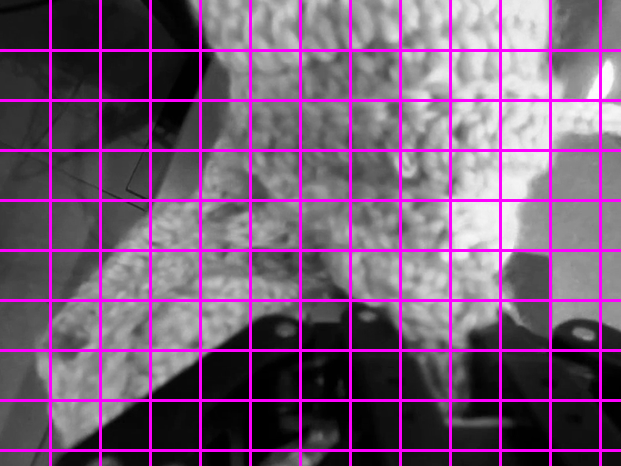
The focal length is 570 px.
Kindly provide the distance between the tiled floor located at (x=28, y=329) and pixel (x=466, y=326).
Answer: Roughly 1175mm.
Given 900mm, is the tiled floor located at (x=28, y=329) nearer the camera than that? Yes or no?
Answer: No
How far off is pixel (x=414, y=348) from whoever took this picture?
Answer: Close to 124mm.
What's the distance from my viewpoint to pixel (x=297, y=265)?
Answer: It's about 142mm away.
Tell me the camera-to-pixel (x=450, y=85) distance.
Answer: Somewhere near 120mm.
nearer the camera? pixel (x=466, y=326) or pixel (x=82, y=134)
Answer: Pixel (x=466, y=326) is the nearer one.
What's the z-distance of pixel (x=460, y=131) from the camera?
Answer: About 121mm.
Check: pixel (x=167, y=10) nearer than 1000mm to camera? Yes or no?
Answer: Yes
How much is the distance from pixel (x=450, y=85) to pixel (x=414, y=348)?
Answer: Somewhere around 56mm.
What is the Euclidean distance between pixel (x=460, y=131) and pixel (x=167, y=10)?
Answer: About 643mm apart.
